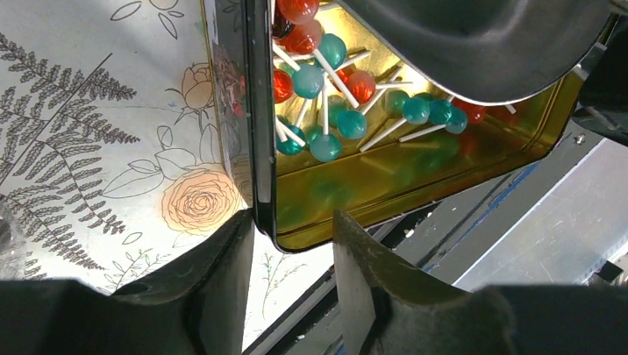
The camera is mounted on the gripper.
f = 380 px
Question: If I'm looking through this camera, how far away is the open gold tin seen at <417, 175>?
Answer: 7.6 inches

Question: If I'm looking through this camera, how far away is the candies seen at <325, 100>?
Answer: 6.8 inches

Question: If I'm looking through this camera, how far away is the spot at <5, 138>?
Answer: 4.9 inches

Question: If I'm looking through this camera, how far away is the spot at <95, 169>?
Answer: 5.7 inches

